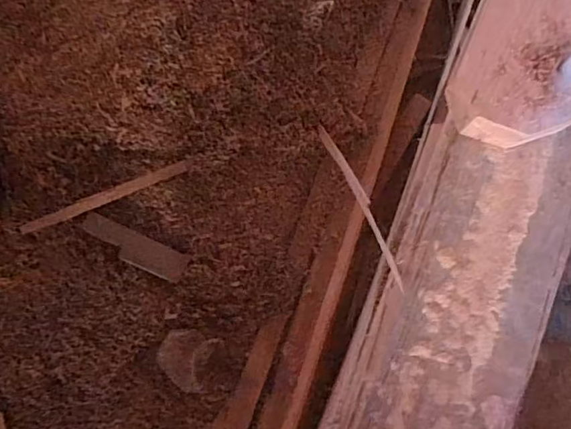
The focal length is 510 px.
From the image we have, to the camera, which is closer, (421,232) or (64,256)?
(421,232)

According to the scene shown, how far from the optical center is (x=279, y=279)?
78.5 centimetres

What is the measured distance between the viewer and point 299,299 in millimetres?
786

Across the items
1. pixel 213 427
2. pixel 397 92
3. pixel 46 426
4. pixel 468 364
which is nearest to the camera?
pixel 468 364

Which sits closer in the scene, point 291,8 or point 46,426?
point 46,426

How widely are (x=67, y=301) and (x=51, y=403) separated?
0.133m

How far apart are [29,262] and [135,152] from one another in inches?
8.23

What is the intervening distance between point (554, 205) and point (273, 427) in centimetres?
49.9

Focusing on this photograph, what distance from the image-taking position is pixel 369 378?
17.12 inches

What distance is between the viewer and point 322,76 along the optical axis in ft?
2.753

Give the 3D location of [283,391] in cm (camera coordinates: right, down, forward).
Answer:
(-0.2, 26.1, 75.6)

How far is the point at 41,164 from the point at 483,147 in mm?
568

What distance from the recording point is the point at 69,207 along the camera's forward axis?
0.697 meters

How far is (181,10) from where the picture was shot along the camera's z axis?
0.741m

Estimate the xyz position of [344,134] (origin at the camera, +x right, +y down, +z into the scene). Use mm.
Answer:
(96, -130, 829)

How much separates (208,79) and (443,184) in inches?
16.41

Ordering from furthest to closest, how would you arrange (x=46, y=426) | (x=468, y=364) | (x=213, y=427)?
1. (x=213, y=427)
2. (x=46, y=426)
3. (x=468, y=364)

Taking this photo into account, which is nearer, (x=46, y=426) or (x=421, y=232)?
(x=421, y=232)

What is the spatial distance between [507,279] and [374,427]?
0.169m

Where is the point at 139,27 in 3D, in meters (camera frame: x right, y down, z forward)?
(-0.210, -0.270, 0.737)

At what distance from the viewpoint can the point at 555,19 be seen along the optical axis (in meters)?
0.418

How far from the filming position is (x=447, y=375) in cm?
43.0

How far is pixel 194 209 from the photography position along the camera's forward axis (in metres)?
0.768
